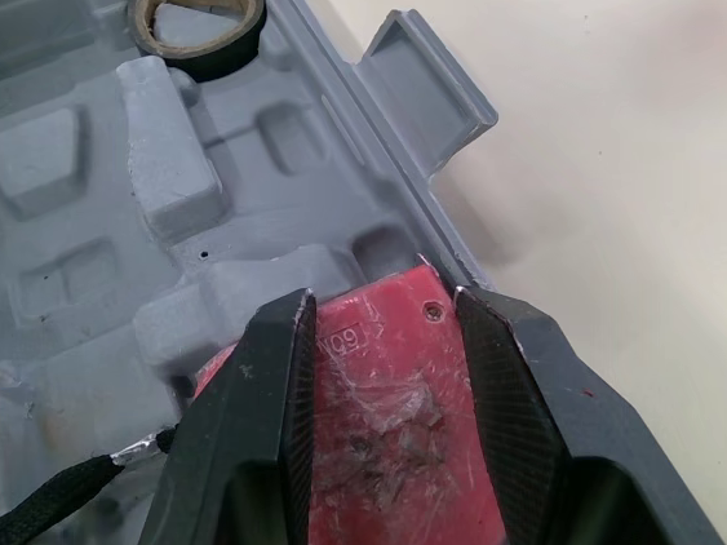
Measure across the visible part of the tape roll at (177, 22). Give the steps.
Actual size ≈ 4.2 cm
Edge pixels: (128, 22), (264, 22)
Size in pixels = 264 - 128 = 136 px
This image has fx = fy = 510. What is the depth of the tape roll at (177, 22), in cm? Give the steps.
Distance = focal length * actual size / size in pixels = 510 * 4.2 / 136 = 15.8 cm
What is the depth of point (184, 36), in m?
0.149
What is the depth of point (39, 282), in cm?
12.4
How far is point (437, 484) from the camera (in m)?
0.091
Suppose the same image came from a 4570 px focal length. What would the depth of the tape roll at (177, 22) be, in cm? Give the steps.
Distance = focal length * actual size / size in pixels = 4570 * 4.2 / 136 = 141.1 cm
